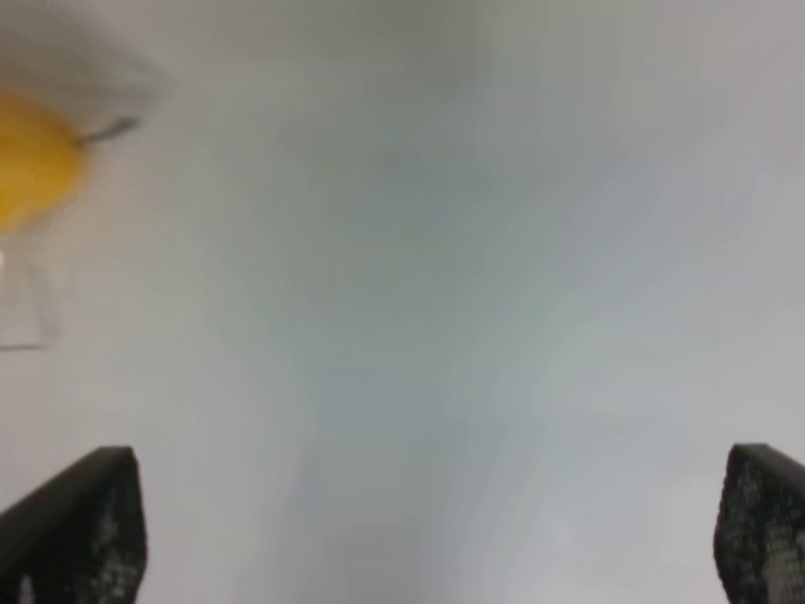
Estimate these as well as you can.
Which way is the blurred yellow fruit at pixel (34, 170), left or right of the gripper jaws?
left
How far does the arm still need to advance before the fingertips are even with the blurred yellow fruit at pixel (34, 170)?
approximately 16.9cm
